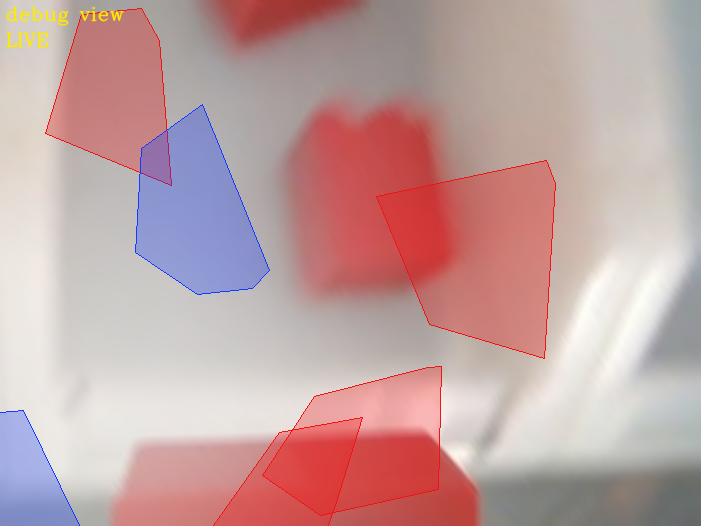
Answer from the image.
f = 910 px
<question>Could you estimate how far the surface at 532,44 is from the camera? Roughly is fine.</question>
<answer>Its depth is about 20 cm.</answer>
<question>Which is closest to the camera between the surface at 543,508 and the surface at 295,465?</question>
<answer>Closer: the surface at 295,465</answer>
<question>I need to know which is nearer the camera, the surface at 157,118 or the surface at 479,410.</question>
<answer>I'd say the surface at 479,410.</answer>
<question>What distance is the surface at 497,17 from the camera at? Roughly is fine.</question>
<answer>21 cm from the camera.</answer>
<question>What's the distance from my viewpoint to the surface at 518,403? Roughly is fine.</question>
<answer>Its depth is about 20 cm.</answer>
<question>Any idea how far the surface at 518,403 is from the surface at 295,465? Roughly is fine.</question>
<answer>It's about 12 cm.</answer>
